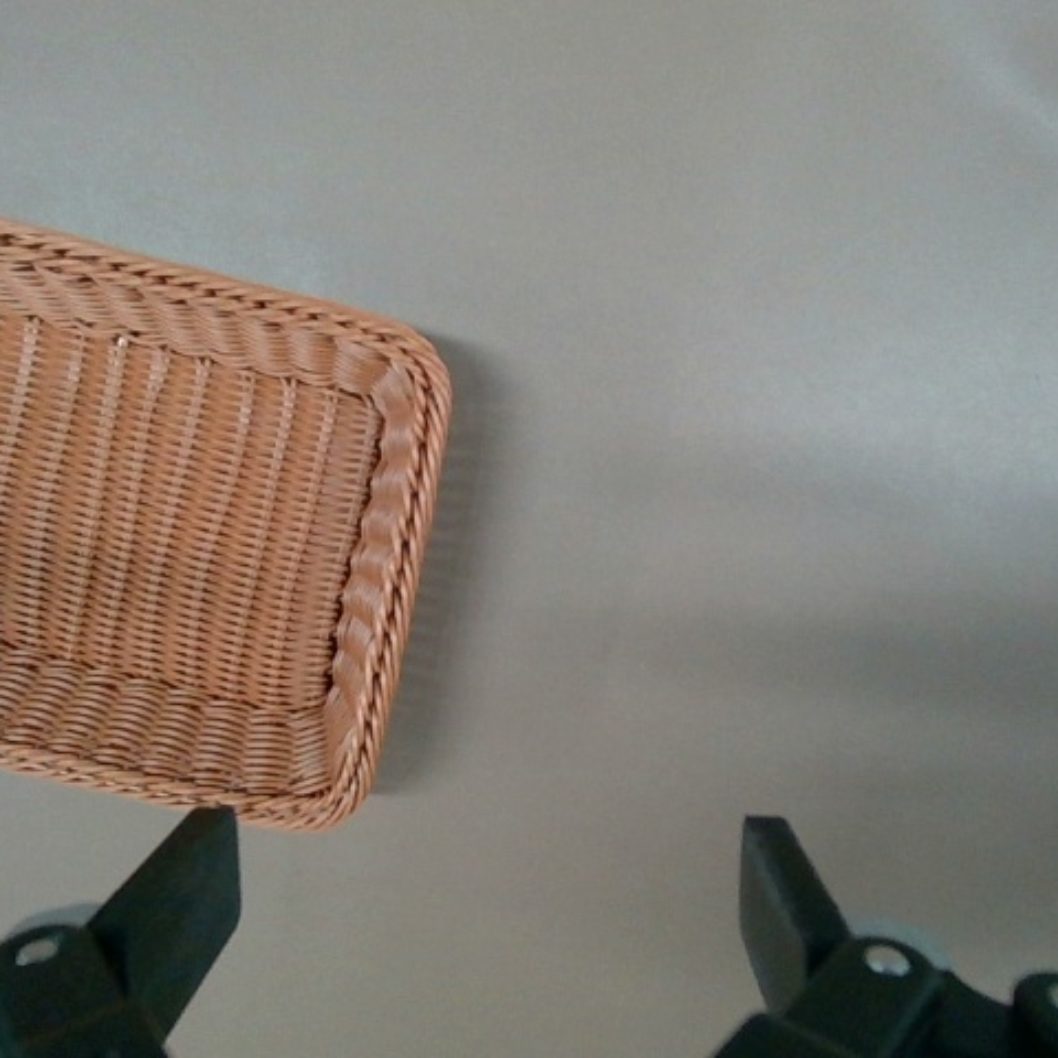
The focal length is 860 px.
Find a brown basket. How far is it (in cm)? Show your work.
Position in the image: (133, 483)
Endpoints: (38, 775), (152, 261)
Span in pixels = √((152 - 38)² + (775 - 261)²) = 526 px
Actual span ≈ 24.7 cm
Distance from the camera = focal length · actual span / span in pixels = 860 · 24.7 / 526 = 40.4 cm
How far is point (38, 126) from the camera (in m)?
0.41
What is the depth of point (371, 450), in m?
0.44
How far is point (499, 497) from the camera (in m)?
0.45
